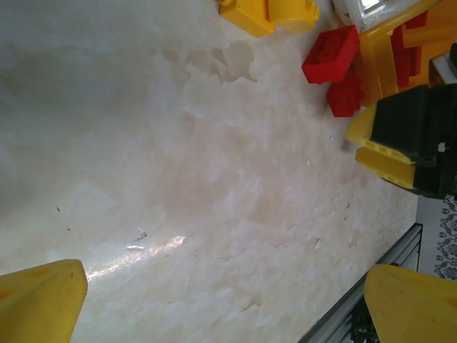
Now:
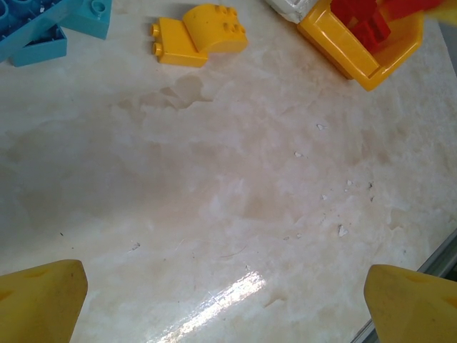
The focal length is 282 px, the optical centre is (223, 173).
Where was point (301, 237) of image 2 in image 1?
[288, 246]
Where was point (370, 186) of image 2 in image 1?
[348, 205]
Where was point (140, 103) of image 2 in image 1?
[187, 59]
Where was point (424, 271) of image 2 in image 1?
[357, 286]
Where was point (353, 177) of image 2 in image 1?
[340, 195]
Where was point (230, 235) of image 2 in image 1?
[233, 236]
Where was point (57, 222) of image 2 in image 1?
[56, 192]
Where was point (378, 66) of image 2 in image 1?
hidden
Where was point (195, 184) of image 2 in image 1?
[217, 174]
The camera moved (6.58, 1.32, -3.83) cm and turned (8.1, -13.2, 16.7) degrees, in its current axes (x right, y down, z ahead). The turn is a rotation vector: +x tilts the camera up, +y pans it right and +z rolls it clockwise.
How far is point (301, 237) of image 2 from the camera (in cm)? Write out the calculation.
Same point in image 1: (288, 246)
Lens distortion: small
Without the rotation = (288, 246) rotated by (-8.1, 13.2, -16.7) degrees = (394, 264)
Disparity in x = 394 - 301 = 93 px
Pixels from centre = 394 - 223 = 171 px
Depth = (focal length × move right - pixels from centre × move ahead) / disparity = (282 × 6.58 - 171 × (-3.83)) / 93 = (1855.56 - (-654.93)) / 93 = 2510.49 / 93 = 27.0 cm
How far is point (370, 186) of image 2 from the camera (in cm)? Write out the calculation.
Same point in image 1: (348, 205)
Lens distortion: small
Without the rotation = (348, 205) rotated by (-8.1, 13.2, -16.7) degrees = (450, 199)
Disparity in x = 450 - 370 = 80 px
Pixels from centre = 450 - 223 = 227 px
Depth = (focal length × move right - pixels from centre × move ahead) / disparity = (282 × 6.58 - 227 × (-3.83)) / 80 = (1855.56 - (-869.41)) / 80 = 2724.97 / 80 = 34.1 cm
